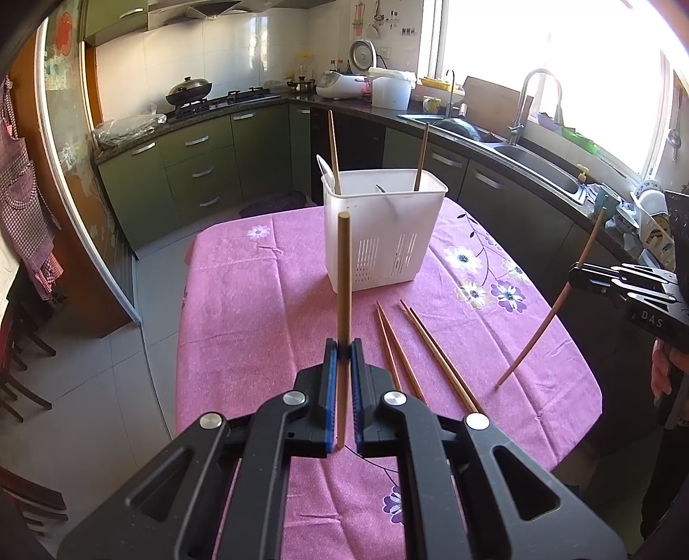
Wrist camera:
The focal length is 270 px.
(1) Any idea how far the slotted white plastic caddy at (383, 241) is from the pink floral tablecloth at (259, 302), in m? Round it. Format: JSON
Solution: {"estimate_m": 0.19}
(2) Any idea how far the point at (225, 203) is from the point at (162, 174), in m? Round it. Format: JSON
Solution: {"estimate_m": 0.51}
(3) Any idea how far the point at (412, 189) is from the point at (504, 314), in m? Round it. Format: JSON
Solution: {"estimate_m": 0.24}
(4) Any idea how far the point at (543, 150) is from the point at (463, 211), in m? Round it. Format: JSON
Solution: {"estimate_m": 0.86}
